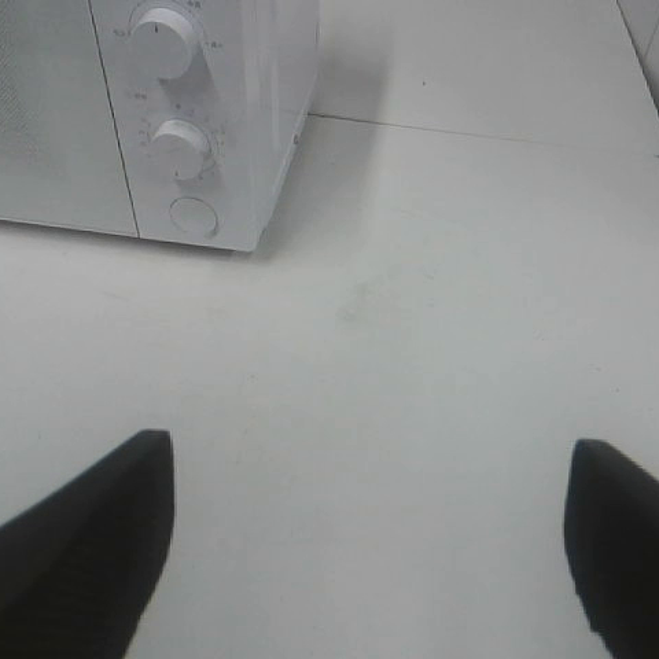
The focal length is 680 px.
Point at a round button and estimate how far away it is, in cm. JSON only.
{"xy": [194, 216], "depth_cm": 51.3}
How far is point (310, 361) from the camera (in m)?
0.47
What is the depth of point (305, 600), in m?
0.36
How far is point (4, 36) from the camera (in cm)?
43.3
